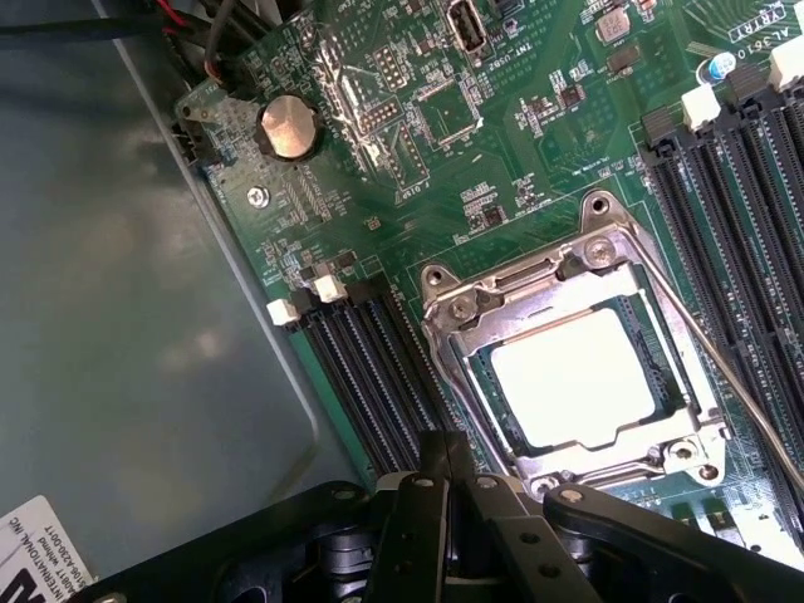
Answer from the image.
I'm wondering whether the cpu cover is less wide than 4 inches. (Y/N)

Y.

